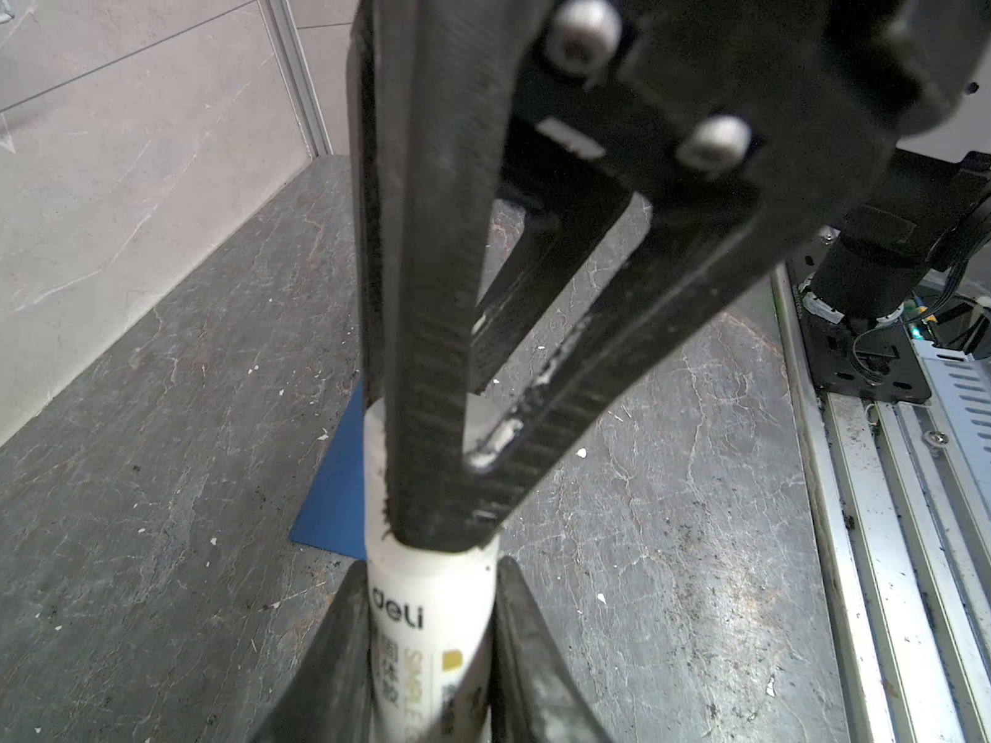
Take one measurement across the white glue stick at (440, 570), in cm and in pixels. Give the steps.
Actual size ~ 2.4 cm
Opposite edges: (367, 571), (495, 570)
Apparent size = sqrt((495 - 367)**2 + (571 - 570)**2) = 128 px
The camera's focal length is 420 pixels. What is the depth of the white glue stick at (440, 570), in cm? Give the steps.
Distance = focal length * actual size / apparent size = 420 * 2.4 / 128 = 7.9 cm
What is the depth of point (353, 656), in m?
0.073
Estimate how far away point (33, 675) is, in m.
0.287
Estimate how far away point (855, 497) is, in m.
0.285
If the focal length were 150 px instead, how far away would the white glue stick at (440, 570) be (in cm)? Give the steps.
Distance = focal length * actual size / apparent size = 150 * 2.4 / 128 = 2.8 cm
